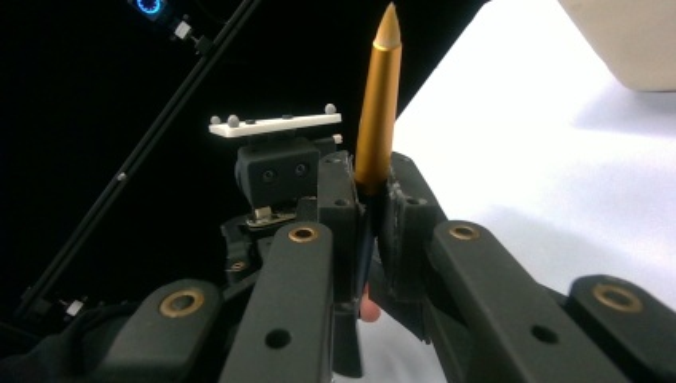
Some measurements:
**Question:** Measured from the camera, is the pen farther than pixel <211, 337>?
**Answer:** Yep.

